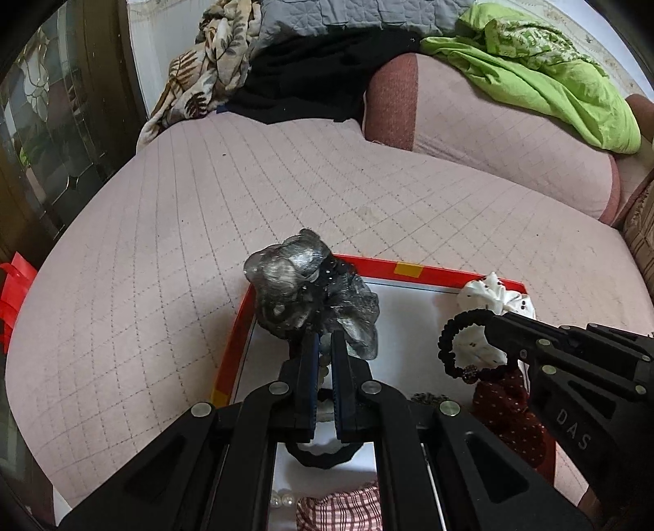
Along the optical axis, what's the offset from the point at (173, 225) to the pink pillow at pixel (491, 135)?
It's 97 millimetres farther away.
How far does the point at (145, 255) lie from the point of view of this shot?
I'd estimate 246 millimetres.
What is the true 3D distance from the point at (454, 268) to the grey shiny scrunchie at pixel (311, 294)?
I'd say 174 millimetres.
